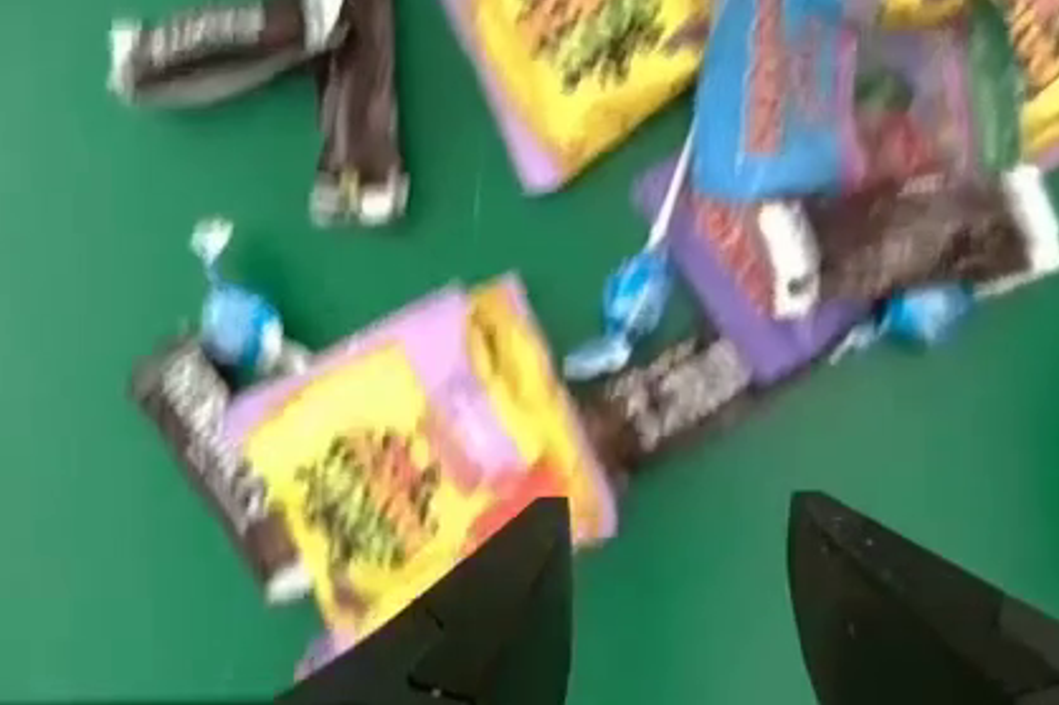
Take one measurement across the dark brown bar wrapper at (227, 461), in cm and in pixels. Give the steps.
Actual span ~ 8.3 cm
Edges: (155, 353), (308, 582)
Span in the image = sqrt((308 - 155)**2 + (582 - 353)**2) = 275 px
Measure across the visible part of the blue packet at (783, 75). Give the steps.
Actual span ~ 4.2 cm
Edges: (703, 71), (854, 80)
Span in the image = sqrt((854 - 703)**2 + (80 - 71)**2) = 151 px
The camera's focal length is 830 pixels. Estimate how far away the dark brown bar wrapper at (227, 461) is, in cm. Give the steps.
Distance from the camera = focal length * actual span / span in the image = 830 * 8.3 / 275 = 25.1 cm
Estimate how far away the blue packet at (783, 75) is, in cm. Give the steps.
Distance from the camera = focal length * actual span / span in the image = 830 * 4.2 / 151 = 23.1 cm
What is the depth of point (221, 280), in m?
0.242
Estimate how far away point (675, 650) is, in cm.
24.5
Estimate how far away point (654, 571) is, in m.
0.246
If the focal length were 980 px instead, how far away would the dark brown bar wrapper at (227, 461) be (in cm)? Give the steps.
Distance from the camera = focal length * actual span / span in the image = 980 * 8.3 / 275 = 29.6 cm
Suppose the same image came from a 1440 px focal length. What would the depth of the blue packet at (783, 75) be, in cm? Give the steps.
Distance from the camera = focal length * actual span / span in the image = 1440 * 4.2 / 151 = 40.1 cm
